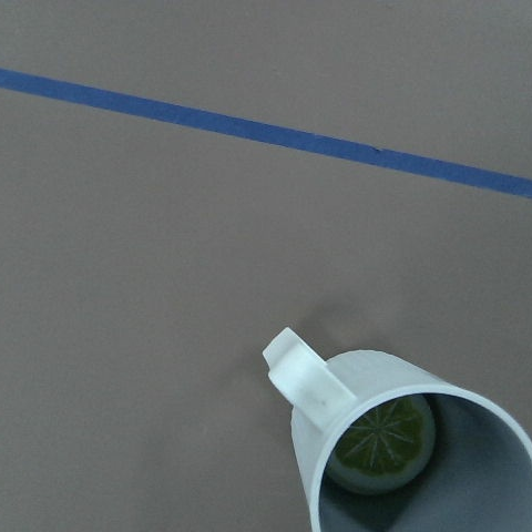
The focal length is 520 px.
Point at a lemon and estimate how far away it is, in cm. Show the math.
Location: (384, 449)
Edge pixels: (338, 484), (432, 413)
Apparent size = √((432 - 338)² + (484 - 413)²) = 118 px
Actual size ≈ 5.9 cm
Depth = focal length × actual size / apparent size = 520 × 5.9 / 118 = 26.0 cm
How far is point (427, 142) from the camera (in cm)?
27.4
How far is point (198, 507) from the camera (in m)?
0.27
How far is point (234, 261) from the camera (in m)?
0.27
